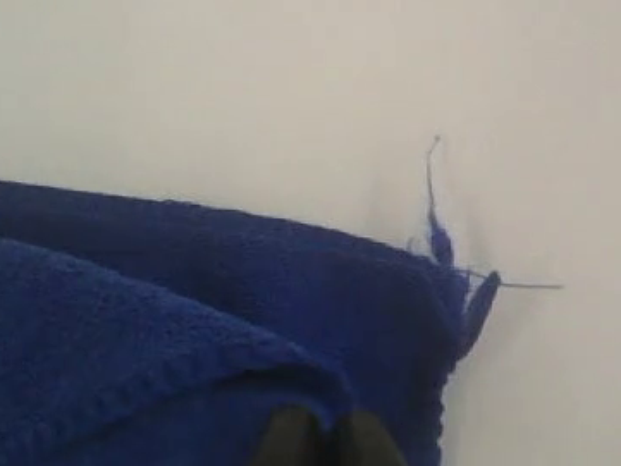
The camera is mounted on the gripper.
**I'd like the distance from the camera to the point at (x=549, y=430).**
It's 19.2 cm away.

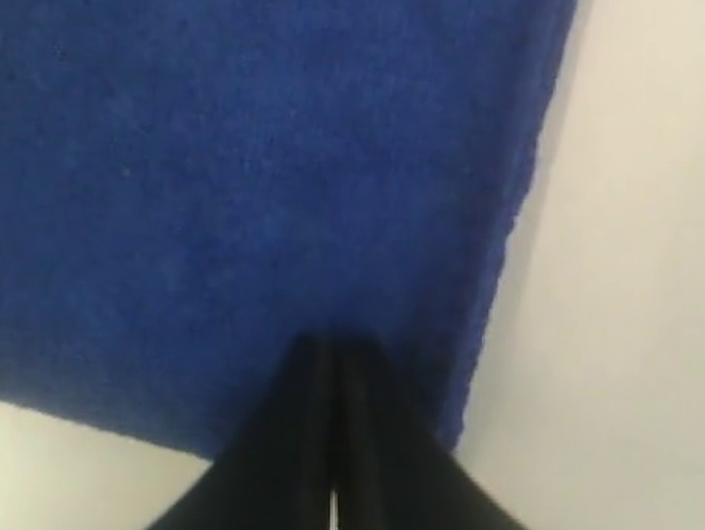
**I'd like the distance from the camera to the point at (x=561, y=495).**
It's 13.5 cm away.

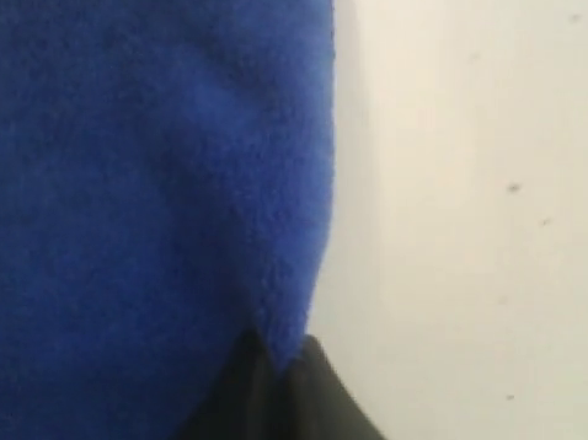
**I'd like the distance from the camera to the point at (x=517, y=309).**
It's 13.7 cm away.

